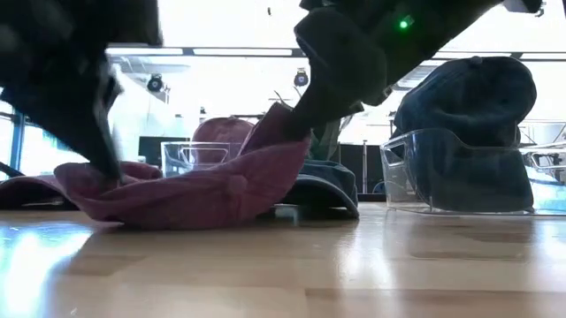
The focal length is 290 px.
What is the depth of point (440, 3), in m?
0.199
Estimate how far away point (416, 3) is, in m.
0.205
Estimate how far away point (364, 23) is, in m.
0.225
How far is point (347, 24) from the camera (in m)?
0.226
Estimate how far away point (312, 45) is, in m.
0.177
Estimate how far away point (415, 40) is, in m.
0.213
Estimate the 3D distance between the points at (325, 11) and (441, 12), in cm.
8.6
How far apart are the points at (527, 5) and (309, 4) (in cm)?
15.5
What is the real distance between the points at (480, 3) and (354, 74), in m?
0.114
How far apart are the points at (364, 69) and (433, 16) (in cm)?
8.1
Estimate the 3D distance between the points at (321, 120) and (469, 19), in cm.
13.0
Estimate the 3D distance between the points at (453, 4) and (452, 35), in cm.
2.7
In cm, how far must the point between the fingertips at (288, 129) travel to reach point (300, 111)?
3.0
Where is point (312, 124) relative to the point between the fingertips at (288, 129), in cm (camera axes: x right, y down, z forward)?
2.2, -0.2, -2.8
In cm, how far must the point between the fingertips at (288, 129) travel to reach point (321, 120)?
4.6
